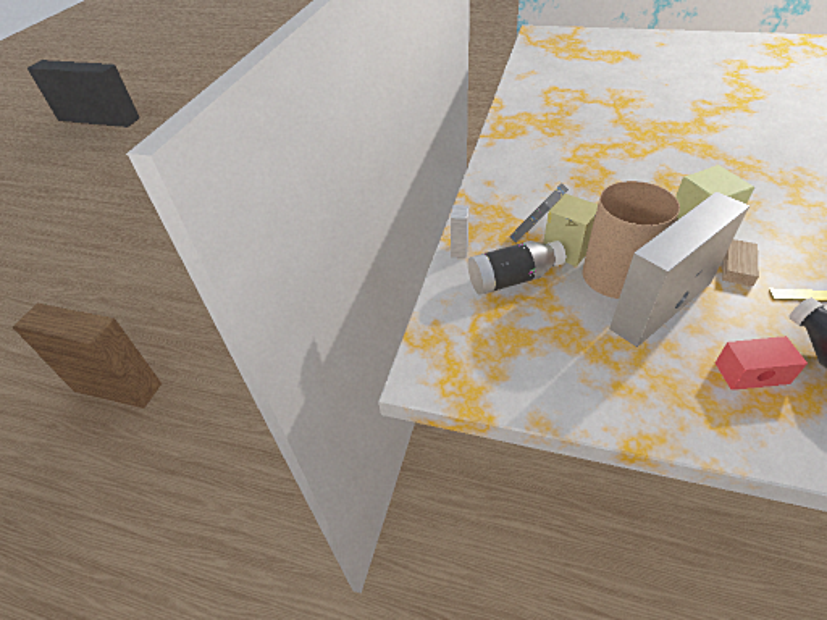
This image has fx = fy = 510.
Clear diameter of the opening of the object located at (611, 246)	8.1 cm
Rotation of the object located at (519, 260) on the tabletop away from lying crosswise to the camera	18 deg
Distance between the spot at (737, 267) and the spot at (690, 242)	15.9 cm
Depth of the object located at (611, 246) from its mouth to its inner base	10.8 cm
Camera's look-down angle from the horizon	47 deg
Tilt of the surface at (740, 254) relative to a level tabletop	0 deg
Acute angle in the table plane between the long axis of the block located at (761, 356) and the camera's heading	89 deg
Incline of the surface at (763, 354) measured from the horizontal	0 deg
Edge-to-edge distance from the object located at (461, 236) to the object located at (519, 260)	3.4 cm
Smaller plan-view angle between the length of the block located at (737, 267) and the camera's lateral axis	67 deg
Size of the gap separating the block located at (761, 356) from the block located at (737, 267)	10.8 cm
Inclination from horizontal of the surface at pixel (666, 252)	0 deg
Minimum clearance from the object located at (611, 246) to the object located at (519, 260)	2.4 cm
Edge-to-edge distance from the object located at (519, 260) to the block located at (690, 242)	9.4 cm
